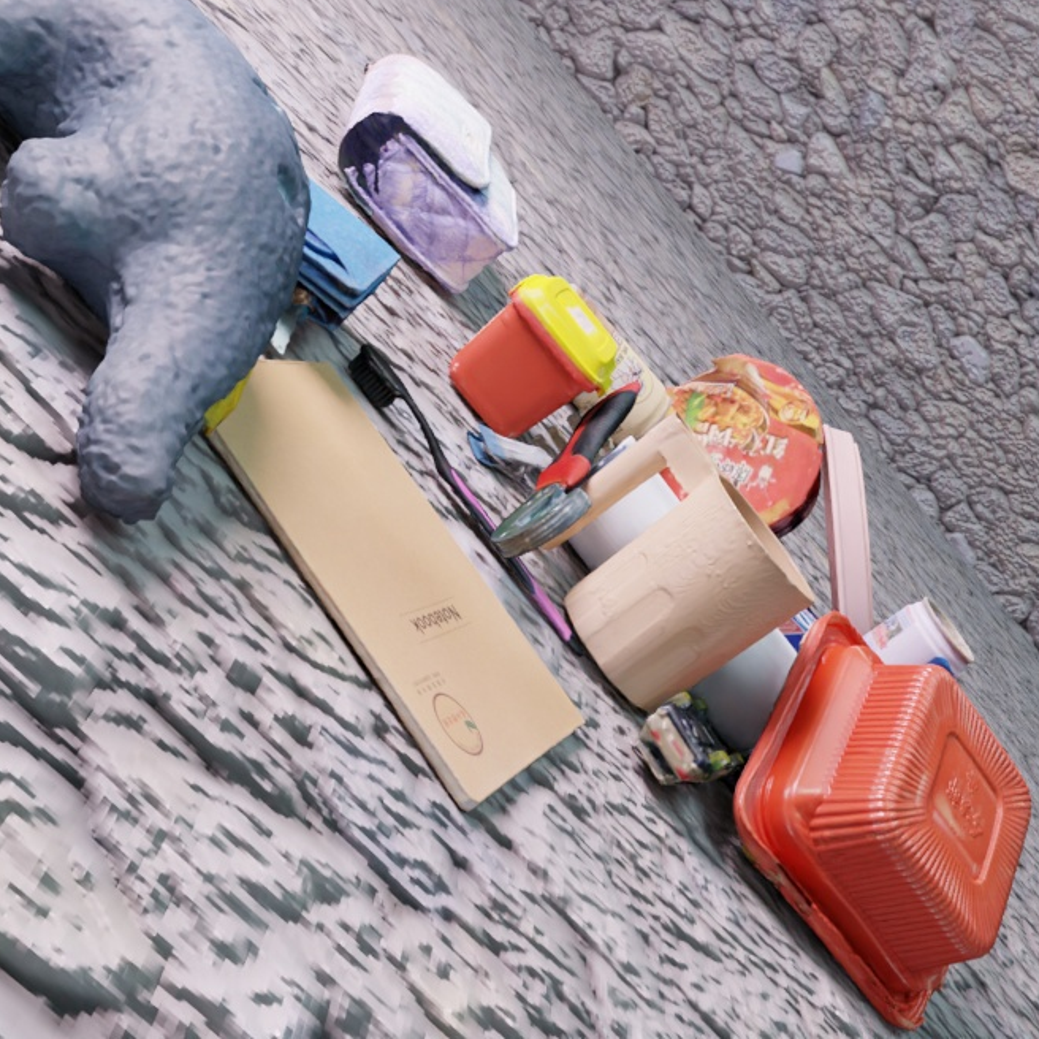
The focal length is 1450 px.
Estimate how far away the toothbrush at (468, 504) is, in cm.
72.1
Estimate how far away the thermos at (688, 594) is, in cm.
83.3
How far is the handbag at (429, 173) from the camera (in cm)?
99.5
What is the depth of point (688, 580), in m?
0.72
